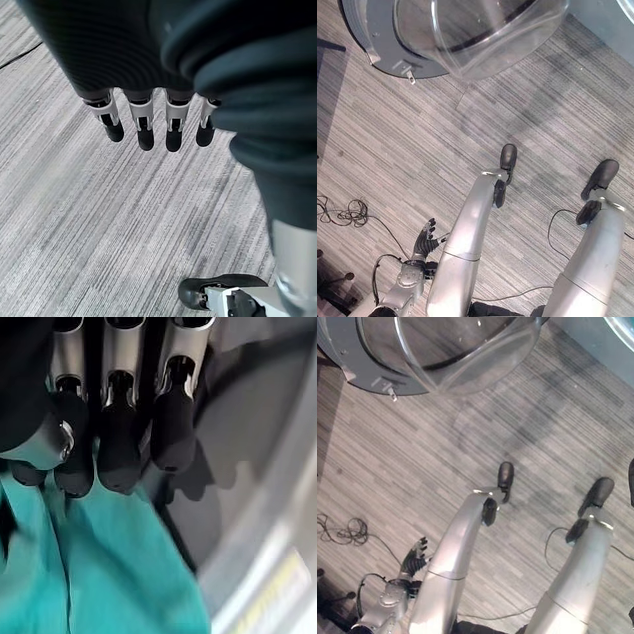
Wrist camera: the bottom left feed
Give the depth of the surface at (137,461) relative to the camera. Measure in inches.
Somewhere near 4.0 inches.
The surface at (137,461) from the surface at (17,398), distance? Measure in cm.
roughly 4.6 centimetres
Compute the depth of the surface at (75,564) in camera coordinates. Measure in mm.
Estimated at 128 millimetres.
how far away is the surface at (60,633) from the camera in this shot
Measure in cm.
That's 12.0 centimetres.
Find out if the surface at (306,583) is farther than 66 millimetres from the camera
yes
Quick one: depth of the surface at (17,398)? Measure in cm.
It's about 6.4 centimetres away.
